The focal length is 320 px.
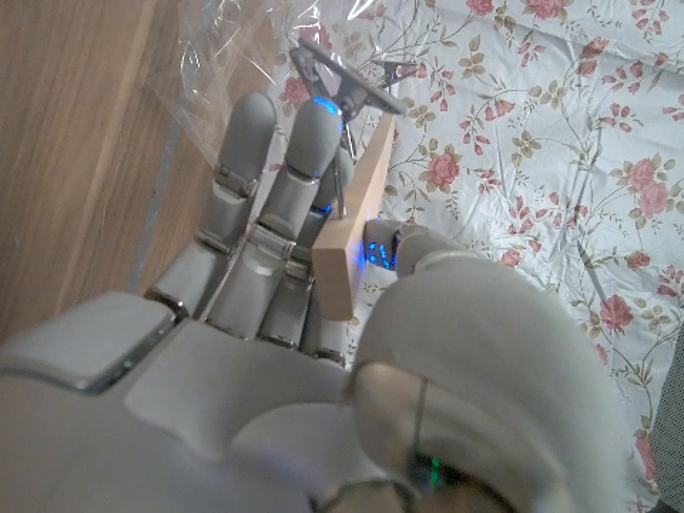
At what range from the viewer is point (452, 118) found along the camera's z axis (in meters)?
0.650

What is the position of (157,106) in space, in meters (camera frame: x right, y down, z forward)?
(-0.168, -0.126, 0.273)

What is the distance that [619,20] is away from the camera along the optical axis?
658 millimetres

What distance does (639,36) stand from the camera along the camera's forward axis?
26.05 inches

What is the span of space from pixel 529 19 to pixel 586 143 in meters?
0.236

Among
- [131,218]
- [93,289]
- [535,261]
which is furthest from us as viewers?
[535,261]

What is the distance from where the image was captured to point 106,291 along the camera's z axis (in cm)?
26.2

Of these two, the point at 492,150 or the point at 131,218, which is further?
the point at 492,150

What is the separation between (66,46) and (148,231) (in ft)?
0.547

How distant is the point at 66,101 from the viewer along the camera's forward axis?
0.182 metres

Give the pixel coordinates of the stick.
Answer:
(352, 214)

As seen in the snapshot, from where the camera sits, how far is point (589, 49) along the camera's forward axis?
0.658 metres

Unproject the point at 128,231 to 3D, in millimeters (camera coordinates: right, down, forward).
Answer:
(-200, -22, 275)

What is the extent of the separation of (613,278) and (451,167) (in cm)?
36.1

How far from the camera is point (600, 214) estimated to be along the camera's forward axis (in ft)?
2.167

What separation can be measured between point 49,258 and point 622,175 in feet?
2.836

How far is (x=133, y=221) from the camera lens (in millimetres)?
277

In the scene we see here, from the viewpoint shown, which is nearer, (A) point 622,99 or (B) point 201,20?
(B) point 201,20
